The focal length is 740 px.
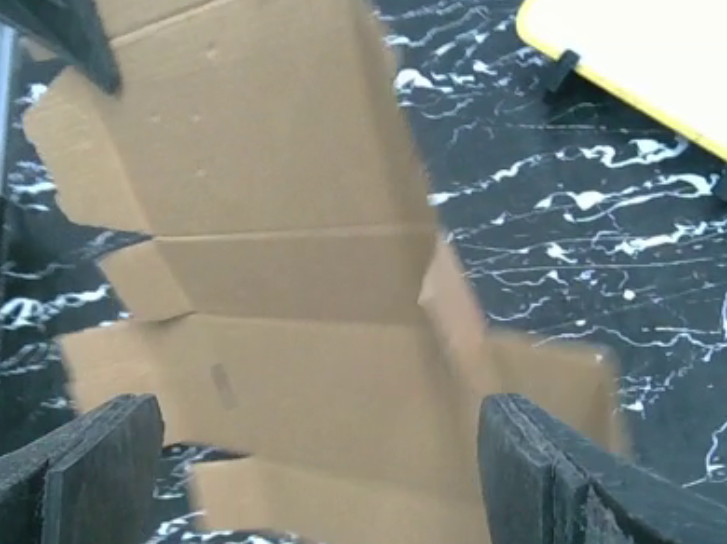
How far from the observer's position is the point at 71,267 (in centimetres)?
57.7

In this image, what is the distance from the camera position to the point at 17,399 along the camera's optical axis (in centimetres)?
51.6

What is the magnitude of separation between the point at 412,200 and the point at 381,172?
0.050ft

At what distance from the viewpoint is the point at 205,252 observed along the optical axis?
344 mm

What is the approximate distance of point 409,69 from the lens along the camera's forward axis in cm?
62.0

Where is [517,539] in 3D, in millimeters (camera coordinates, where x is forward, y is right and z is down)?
(125, 27, 47)

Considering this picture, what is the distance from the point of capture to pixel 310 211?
294 mm

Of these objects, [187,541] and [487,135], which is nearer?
[187,541]

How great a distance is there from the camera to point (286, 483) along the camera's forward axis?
0.41 m

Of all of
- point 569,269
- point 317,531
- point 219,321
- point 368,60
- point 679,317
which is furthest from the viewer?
point 569,269

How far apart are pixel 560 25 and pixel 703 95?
0.396 feet

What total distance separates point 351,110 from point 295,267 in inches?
3.18

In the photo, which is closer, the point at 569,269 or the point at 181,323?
the point at 181,323

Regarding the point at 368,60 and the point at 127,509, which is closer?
the point at 127,509

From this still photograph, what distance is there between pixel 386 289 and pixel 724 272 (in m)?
0.28

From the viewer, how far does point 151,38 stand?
296 mm

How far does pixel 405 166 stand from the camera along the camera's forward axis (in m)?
0.26

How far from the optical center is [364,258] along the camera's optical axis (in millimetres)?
289

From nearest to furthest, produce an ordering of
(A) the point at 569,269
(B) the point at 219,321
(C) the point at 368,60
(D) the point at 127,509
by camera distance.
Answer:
(D) the point at 127,509 → (C) the point at 368,60 → (B) the point at 219,321 → (A) the point at 569,269

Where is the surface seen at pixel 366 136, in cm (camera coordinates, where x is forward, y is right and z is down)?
(26.2, 0.1, -4.7)

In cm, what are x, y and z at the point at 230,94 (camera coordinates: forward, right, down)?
(28.7, -5.1, -6.8)

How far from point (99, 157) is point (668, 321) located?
33.9 centimetres

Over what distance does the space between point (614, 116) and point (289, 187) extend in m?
0.34
